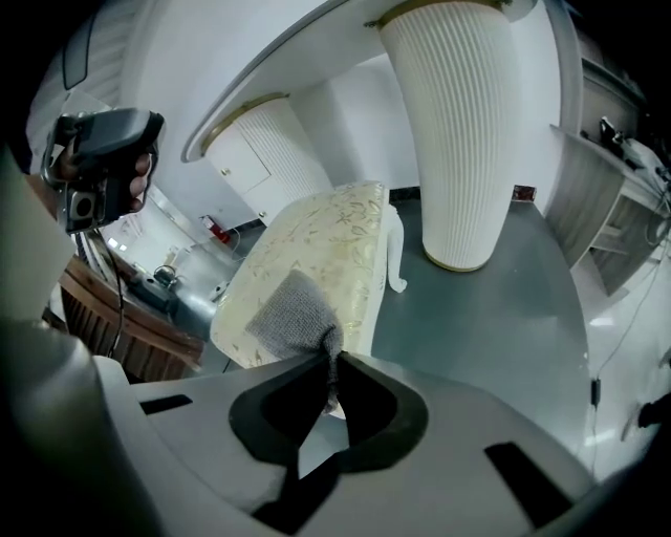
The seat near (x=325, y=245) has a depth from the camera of 18.9 centimetres.
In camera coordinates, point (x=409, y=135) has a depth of 56.5 centimetres.
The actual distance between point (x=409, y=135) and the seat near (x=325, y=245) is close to 79.9 centimetres.
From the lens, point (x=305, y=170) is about 55.5 centimetres away.
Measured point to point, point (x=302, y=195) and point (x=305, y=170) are 10.1 centimetres apart.
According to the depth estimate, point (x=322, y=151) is 77.5 centimetres from the camera.
